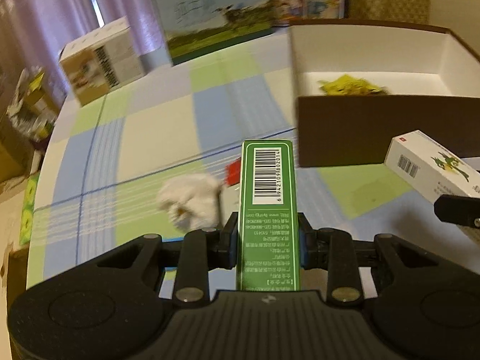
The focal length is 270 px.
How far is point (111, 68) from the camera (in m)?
0.511
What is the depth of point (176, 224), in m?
0.292
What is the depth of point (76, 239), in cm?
30.1
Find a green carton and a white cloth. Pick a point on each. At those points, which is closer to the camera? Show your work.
Green carton: pixel (268, 208), depth ≈ 13.1 cm
White cloth: pixel (190, 199), depth ≈ 28.5 cm
Depths: 13.1 < 28.5
Closer to the camera: green carton
